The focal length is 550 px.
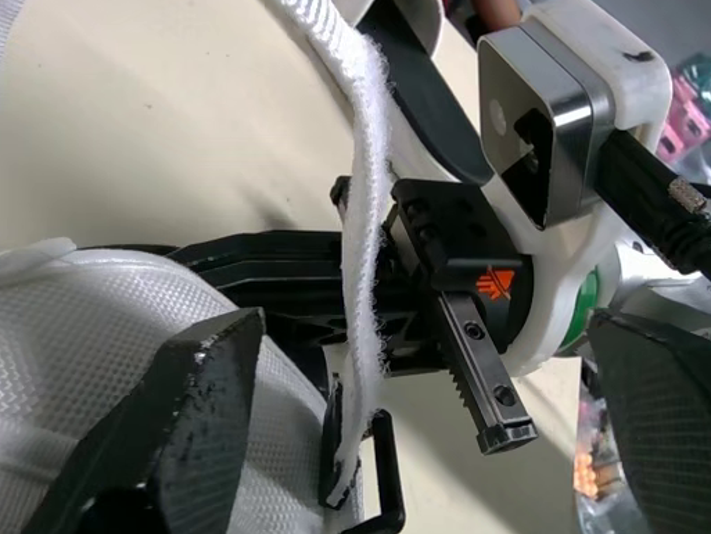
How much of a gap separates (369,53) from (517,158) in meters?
0.07

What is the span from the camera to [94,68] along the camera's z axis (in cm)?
21.9

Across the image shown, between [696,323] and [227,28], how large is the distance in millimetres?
263

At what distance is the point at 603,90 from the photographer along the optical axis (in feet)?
0.37

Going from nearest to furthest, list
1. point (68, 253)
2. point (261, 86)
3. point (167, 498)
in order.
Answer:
point (167, 498), point (68, 253), point (261, 86)

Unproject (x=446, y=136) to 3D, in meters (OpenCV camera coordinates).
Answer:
(0.056, -0.079, 0.335)

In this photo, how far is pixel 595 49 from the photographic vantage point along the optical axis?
0.386 ft

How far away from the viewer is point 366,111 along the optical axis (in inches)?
3.11

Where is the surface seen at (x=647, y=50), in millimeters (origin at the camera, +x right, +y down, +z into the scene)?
(63, -46, 115)

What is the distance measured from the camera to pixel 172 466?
0.206ft

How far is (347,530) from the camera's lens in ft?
0.40

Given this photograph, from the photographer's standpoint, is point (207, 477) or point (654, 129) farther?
point (654, 129)

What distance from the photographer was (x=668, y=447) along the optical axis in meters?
0.07

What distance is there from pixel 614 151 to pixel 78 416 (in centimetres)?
11.8

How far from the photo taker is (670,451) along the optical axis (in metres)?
0.07

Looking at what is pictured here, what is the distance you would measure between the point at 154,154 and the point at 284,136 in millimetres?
77

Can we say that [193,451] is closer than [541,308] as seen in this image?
Yes

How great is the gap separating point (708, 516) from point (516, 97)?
9.5cm

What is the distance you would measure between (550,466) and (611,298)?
130 millimetres

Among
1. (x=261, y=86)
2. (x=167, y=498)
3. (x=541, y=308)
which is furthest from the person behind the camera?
(x=261, y=86)

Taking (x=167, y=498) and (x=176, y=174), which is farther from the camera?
(x=176, y=174)

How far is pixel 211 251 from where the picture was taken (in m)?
0.14

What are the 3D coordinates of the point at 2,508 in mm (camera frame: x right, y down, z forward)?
(-53, 36, 81)
